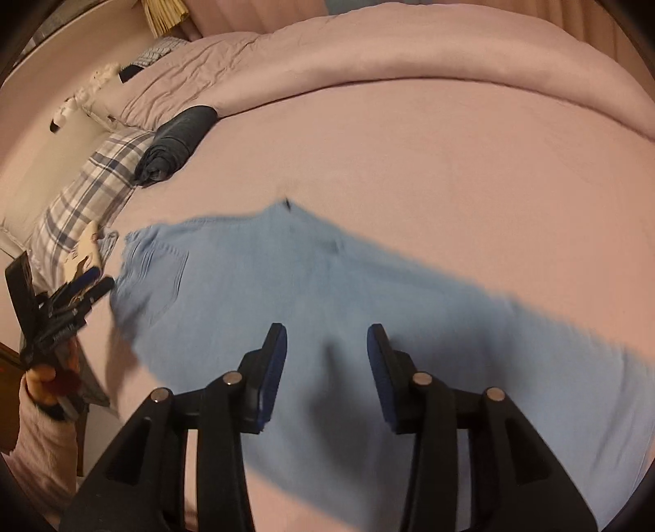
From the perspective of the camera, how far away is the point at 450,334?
0.479ft

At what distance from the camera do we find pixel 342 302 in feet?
0.589

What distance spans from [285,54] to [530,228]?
66.9 centimetres

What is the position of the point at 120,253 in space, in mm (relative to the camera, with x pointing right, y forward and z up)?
(-443, 400, 31)

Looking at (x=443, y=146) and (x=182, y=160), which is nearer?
(x=443, y=146)

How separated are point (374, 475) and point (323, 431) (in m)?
0.046

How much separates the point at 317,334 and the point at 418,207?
0.136 metres

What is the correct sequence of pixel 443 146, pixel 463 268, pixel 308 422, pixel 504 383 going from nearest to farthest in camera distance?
pixel 504 383 < pixel 308 422 < pixel 463 268 < pixel 443 146

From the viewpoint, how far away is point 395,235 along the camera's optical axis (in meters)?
0.201

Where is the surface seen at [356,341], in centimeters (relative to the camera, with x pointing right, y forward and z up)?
(1.9, 16.3, -4.9)

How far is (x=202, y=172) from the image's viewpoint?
1.326 feet

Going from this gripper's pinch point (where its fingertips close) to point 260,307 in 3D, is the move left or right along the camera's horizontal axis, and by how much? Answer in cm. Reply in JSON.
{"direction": "left", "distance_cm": 5.8}

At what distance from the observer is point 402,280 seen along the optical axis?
174 millimetres

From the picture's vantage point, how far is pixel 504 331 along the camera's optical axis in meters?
0.133

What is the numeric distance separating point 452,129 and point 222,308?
322 millimetres

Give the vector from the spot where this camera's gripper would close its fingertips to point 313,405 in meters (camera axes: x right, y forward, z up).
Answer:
(-0.011, 0.021, -0.056)

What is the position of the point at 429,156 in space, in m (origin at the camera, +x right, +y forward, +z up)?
(0.107, 0.235, 0.119)

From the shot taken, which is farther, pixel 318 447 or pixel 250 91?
pixel 250 91

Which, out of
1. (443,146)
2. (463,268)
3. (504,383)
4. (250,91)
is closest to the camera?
(504,383)

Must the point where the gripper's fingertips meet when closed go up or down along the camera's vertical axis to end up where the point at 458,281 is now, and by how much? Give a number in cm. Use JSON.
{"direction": "up", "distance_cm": 2.6}

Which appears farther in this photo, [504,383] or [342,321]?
[342,321]

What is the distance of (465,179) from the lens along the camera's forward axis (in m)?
0.205

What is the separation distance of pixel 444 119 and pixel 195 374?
0.400 meters

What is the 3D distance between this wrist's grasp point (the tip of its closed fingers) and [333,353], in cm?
4.2

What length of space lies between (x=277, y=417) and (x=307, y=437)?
2.7cm

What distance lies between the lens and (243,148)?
38.8 centimetres

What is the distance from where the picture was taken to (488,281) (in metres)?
0.155
